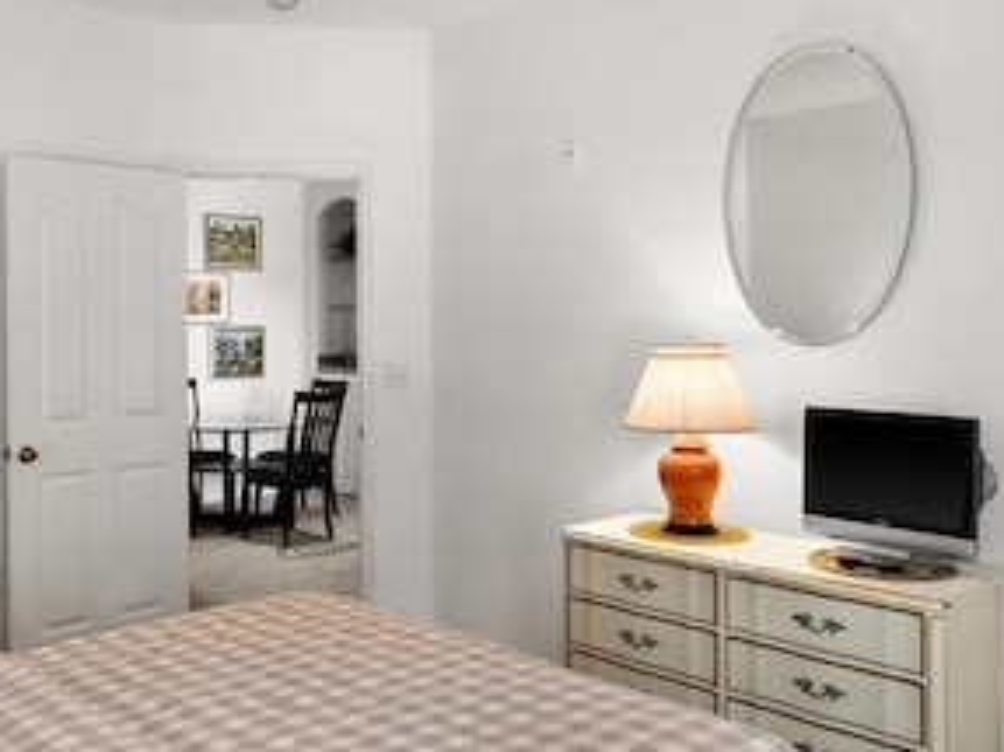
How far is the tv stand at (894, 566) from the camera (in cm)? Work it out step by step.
Opposite edges: (809, 556), (959, 575)
True span ≈ 38.2 cm
Span in the image = √((959 - 809)² + (575 - 556)²) = 151 px
Focal length ≈ 1130 px
Distance from the camera = focal length × true span / span in the image = 1130 × 38.2 / 151 = 285.9 cm
